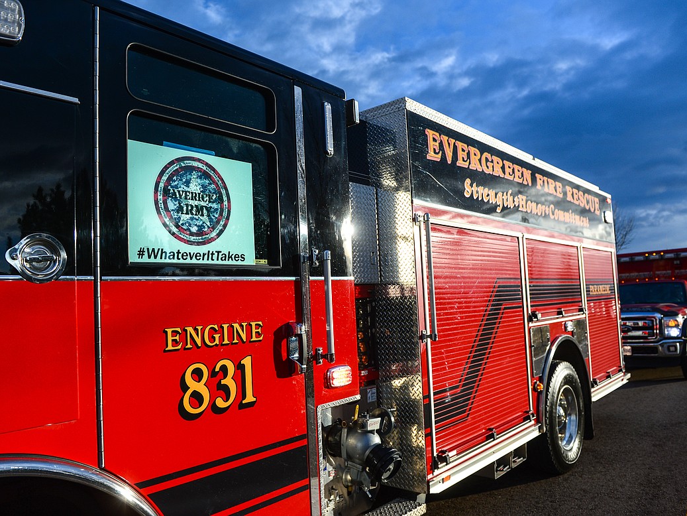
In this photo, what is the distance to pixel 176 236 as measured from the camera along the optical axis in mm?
2126

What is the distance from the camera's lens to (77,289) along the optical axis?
1819mm

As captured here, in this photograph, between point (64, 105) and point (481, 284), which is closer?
point (64, 105)

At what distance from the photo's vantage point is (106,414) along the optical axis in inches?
73.1

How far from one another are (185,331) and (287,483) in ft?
2.87

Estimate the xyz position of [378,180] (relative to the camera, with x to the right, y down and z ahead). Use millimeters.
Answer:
(234, -514, 3597)

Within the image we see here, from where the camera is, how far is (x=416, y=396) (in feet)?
11.0

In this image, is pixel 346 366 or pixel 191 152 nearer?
pixel 191 152

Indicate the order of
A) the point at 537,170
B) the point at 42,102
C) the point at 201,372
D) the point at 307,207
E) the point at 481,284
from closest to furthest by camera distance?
the point at 42,102, the point at 201,372, the point at 307,207, the point at 481,284, the point at 537,170

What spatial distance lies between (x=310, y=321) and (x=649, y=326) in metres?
9.88

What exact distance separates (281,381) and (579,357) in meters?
4.29

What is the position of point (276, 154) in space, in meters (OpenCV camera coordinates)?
(-0.31, -0.49, 2.54)

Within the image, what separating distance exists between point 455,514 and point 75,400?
11.4ft

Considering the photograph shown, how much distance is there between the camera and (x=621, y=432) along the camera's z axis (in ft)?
21.5

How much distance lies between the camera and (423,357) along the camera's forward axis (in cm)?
343

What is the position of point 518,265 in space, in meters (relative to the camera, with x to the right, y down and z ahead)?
(1.53, 0.07, 4.72)

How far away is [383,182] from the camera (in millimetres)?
3580

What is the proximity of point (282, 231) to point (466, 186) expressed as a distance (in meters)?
2.02

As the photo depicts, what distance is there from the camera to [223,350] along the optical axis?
223cm

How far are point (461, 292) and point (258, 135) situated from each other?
6.74 feet

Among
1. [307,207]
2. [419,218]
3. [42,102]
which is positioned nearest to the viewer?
[42,102]

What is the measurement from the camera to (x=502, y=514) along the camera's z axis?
4.28 meters
